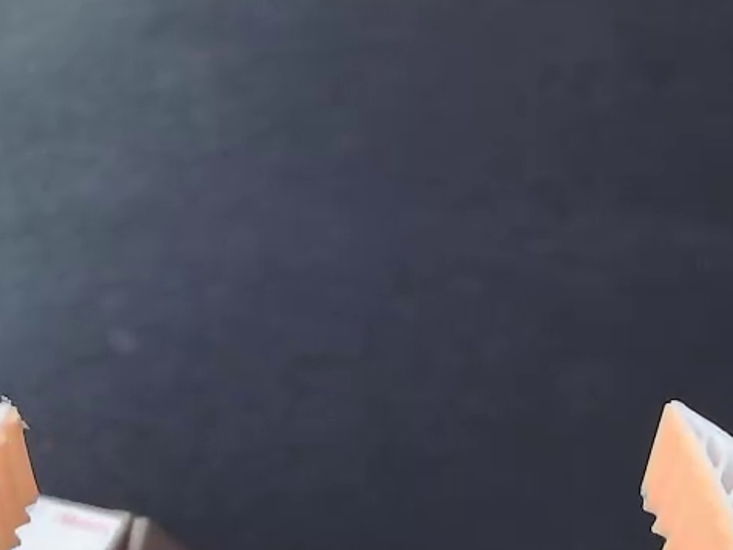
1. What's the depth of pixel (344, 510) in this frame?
Roughly 40.3 cm from the viewpoint.
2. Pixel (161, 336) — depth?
48.2 cm, roughly.
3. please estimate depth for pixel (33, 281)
Estimated at 52.2 cm.
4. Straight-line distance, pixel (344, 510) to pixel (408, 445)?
4.6 cm or so.
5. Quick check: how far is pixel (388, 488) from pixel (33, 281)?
About 27.5 cm apart.
